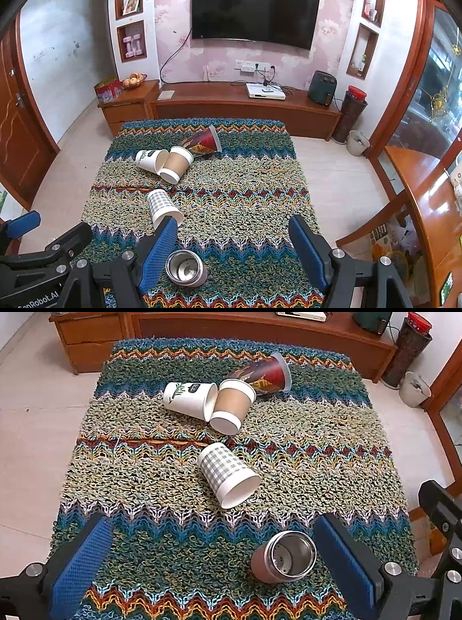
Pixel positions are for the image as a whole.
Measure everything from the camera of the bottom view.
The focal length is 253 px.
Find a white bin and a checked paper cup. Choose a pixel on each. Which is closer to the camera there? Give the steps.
White bin: at (414, 390), depth ~ 141.0 cm
Checked paper cup: at (228, 474), depth ~ 35.3 cm
Compare the depths: 35.3 < 141.0
Closer: checked paper cup
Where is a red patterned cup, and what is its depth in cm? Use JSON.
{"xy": [262, 373], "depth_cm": 47.4}
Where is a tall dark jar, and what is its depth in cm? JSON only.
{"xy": [410, 347], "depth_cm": 127.2}
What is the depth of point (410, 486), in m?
1.157
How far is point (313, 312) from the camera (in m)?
1.311
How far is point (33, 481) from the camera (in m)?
1.073
